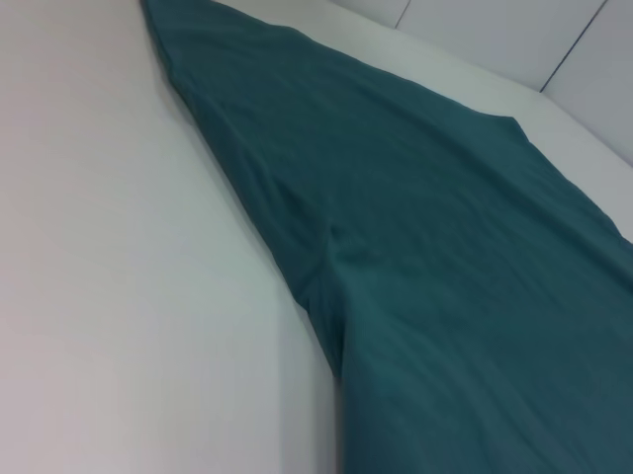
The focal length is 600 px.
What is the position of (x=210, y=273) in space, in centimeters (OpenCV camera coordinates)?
(-4.7, 1.5, 28.4)

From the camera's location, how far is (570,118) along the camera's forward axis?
115.5 centimetres

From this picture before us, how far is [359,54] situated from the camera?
78.0cm

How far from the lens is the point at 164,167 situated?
34.1 cm

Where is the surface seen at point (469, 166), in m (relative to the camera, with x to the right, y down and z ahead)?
(0.162, -0.076, 0.616)

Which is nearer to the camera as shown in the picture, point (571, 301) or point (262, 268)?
point (262, 268)

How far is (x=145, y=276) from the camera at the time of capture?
26.1cm

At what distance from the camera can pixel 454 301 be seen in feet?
1.200

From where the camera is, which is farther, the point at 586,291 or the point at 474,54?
the point at 474,54

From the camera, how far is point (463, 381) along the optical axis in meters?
0.298

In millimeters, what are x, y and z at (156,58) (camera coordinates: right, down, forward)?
(-117, -140, 463)

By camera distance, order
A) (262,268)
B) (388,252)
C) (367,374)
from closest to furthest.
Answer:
(367,374)
(262,268)
(388,252)

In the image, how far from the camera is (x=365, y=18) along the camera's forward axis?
996mm

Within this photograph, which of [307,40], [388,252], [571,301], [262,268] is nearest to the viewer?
[262,268]

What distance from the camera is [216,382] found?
233mm

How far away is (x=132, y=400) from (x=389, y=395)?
0.349 feet

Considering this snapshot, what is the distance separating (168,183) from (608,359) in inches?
12.11

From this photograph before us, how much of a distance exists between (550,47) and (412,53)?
1.267 feet

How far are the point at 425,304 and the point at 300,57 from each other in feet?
1.246

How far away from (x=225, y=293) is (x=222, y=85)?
9.87 inches

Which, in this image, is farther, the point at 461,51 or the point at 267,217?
the point at 461,51

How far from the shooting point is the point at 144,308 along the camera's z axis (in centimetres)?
24.6

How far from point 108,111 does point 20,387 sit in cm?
21.2
